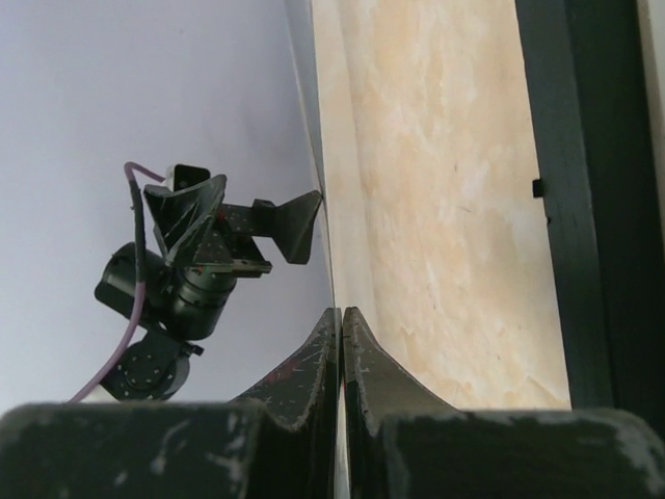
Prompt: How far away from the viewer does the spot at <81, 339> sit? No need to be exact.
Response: About 63 cm.

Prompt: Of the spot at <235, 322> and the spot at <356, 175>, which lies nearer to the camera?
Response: The spot at <356, 175>.

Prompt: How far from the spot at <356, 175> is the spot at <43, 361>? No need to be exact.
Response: About 55 cm.

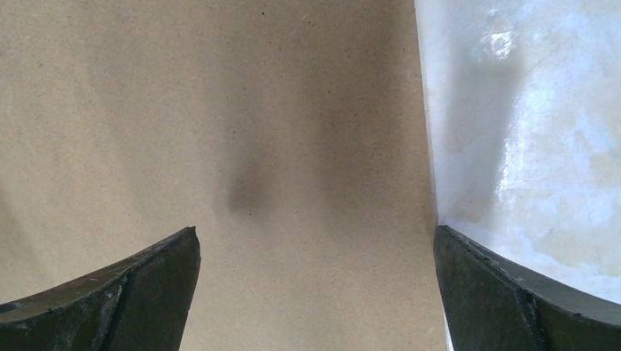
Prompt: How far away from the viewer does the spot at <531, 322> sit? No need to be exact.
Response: About 8 cm.

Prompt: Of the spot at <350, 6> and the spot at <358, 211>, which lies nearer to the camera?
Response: The spot at <350, 6>.

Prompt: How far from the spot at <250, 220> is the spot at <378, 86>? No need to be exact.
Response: About 8 cm.

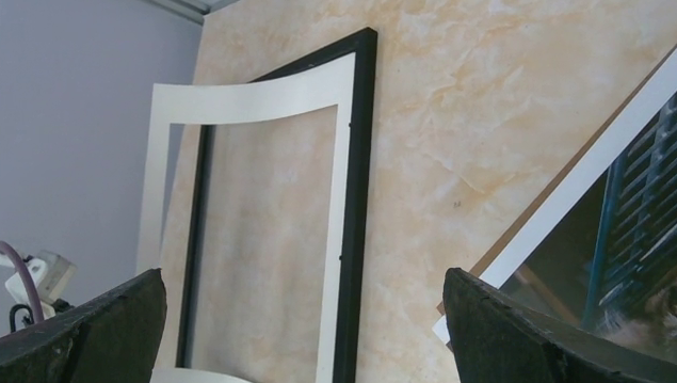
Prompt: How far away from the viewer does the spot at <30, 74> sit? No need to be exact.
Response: About 67 cm.

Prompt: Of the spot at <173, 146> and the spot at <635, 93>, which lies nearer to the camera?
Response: The spot at <635, 93>.

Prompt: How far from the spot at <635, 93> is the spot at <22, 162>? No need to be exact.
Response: About 75 cm.

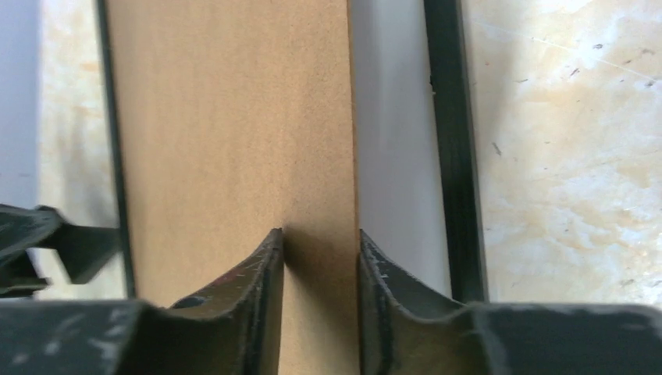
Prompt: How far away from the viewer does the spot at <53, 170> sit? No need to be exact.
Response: About 46 cm.

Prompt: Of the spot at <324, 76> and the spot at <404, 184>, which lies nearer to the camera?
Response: The spot at <324, 76>.

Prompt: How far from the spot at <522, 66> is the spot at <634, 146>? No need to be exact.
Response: About 6 cm.

